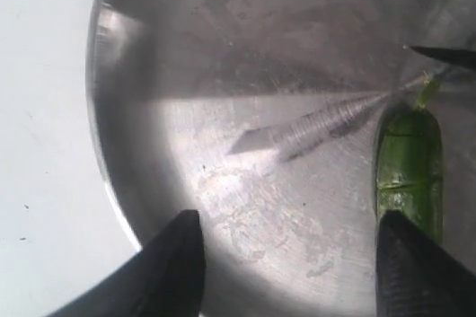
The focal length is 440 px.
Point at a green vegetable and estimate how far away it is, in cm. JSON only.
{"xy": [409, 160], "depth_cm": 18.4}
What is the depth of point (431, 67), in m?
0.19
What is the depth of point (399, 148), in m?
0.18
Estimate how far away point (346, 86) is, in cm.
19.6
